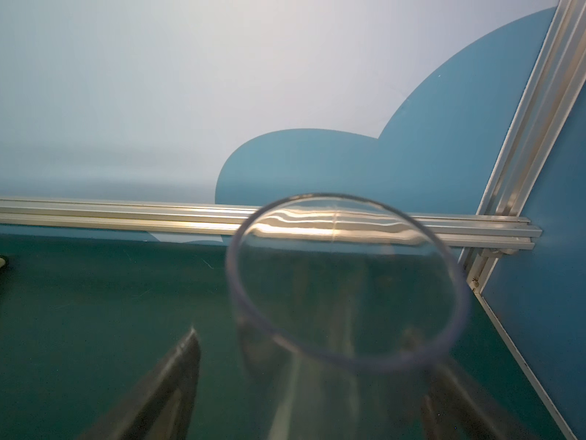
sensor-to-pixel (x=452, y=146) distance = 32.5 cm
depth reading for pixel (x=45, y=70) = 32.3 cm
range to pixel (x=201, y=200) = 40.9 cm
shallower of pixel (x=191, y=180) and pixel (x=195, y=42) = pixel (x=195, y=42)
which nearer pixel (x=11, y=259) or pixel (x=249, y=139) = pixel (x=249, y=139)
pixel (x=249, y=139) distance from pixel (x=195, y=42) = 12.5 cm
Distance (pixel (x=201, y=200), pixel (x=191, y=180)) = 3.5 cm
